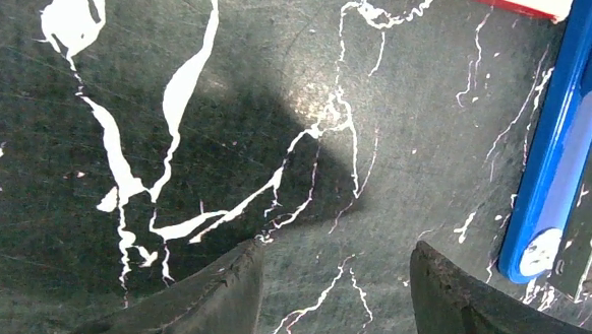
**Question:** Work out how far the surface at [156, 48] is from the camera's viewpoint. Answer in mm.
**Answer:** Roughly 113 millimeters.

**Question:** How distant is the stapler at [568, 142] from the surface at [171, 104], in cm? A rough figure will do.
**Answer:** Just about 15 centimeters.

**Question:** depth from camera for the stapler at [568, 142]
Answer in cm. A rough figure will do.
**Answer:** Its depth is about 17 centimeters.

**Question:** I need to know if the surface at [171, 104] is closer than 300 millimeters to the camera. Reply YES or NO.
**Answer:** YES

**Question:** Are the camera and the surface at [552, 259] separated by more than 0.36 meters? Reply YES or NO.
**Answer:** NO

